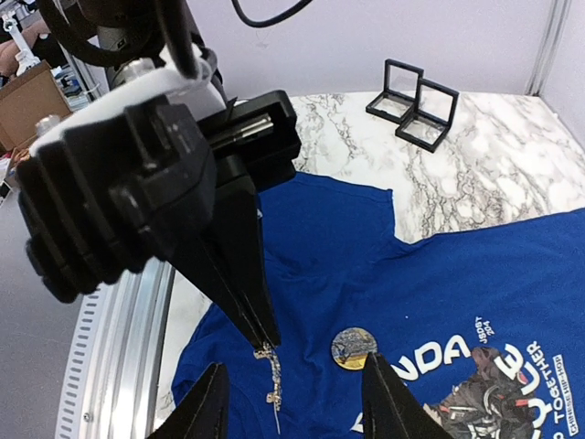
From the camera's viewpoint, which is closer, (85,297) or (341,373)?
(341,373)

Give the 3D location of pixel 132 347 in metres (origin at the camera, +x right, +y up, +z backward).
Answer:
(-0.170, -0.144, -0.304)

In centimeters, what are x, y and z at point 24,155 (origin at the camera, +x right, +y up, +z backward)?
(-61.9, 14.8, -56.0)

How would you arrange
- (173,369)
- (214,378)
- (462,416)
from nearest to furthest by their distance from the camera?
(214,378) < (462,416) < (173,369)

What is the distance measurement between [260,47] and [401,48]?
0.907 ft

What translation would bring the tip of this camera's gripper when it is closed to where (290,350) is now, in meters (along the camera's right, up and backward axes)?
(0.004, -0.074, -0.188)

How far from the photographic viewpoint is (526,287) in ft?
0.922

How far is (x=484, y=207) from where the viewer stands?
1.181ft

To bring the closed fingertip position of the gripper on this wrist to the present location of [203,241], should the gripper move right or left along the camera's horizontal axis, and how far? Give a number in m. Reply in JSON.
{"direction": "left", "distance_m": 0.033}

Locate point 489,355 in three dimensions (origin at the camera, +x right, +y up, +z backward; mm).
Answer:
(203, -137, -248)

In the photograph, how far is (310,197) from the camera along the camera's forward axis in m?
0.398

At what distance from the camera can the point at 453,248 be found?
326 mm

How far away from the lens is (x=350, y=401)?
0.807ft

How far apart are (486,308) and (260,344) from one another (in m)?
0.269

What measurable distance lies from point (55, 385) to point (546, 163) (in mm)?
780

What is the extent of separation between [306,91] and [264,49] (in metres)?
0.125

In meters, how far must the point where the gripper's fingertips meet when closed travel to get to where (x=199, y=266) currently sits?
0.056

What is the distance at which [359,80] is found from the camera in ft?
1.948

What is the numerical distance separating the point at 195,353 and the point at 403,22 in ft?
2.045

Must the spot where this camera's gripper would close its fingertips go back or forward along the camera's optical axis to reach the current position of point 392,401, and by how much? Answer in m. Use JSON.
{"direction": "back", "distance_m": 0.027}

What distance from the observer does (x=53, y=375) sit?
283mm

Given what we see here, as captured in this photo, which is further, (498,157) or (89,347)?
(498,157)

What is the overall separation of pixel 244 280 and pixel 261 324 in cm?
2.3

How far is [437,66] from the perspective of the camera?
21.82 inches

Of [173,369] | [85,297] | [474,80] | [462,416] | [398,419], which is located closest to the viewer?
[398,419]

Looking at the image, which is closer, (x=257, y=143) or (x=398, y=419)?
(x=398, y=419)

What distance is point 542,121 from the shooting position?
457mm
